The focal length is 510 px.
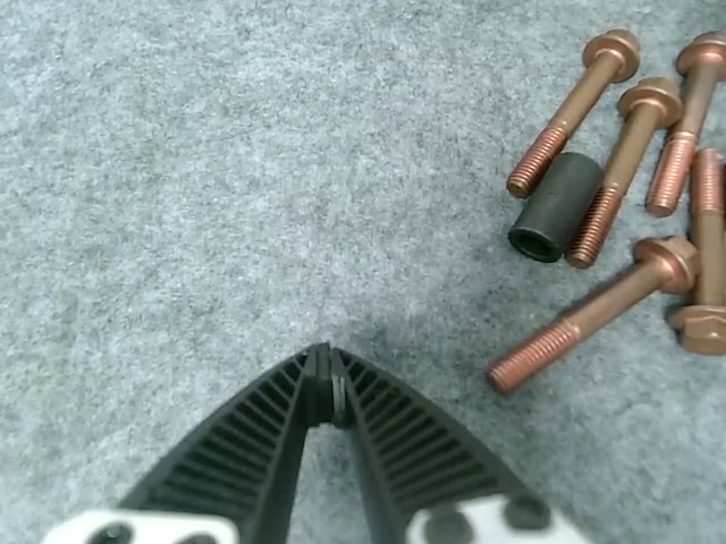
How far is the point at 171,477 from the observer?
86 mm

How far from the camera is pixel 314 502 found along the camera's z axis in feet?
0.478

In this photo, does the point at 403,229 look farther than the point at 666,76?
No

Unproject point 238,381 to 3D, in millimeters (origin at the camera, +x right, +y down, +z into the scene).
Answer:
(-38, 34, 158)

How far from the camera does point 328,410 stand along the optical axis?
0.385 feet

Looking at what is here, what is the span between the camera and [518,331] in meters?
0.164

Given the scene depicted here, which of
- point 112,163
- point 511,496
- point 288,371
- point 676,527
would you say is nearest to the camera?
point 511,496

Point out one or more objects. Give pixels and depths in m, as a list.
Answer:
- bolts (590, 319): 0.154 m
- sleeve (556, 206): 0.161 m

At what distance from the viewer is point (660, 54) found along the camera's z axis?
0.204 m

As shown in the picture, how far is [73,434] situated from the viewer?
0.501 feet

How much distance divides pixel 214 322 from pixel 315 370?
0.061m

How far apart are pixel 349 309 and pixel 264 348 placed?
0.097ft

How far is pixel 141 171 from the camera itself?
7.27 inches

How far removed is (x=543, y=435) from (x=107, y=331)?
0.456ft

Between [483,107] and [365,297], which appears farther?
[483,107]

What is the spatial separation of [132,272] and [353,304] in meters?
0.074

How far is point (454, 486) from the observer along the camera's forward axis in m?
0.083

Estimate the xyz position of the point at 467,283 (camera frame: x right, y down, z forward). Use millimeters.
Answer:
(35, 4, 170)
